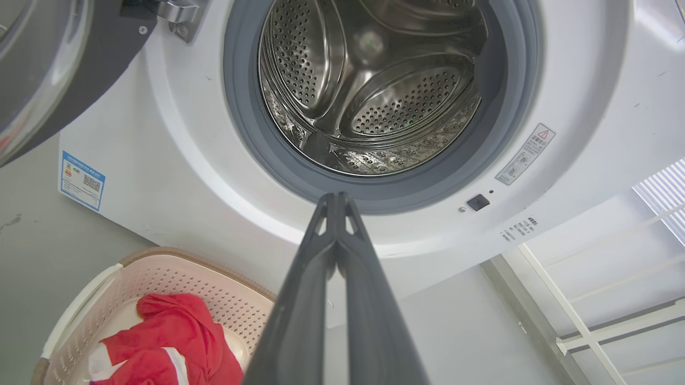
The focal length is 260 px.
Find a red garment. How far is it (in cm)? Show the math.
Position in the image: (179, 326)
Edge pixels: (104, 339), (224, 339)
Size in pixels = 224 - 104 = 120 px
True size ~ 16.4 cm
Distance from the camera = focal length * true size / size in pixels = 260 * 16.4 / 120 = 35.5 cm
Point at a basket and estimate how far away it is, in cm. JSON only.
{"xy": [162, 270], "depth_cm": 40.9}
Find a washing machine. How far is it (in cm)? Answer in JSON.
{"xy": [481, 113], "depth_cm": 33.5}
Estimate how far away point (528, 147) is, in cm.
31.2
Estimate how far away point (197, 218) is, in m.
0.425
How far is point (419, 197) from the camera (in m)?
0.375
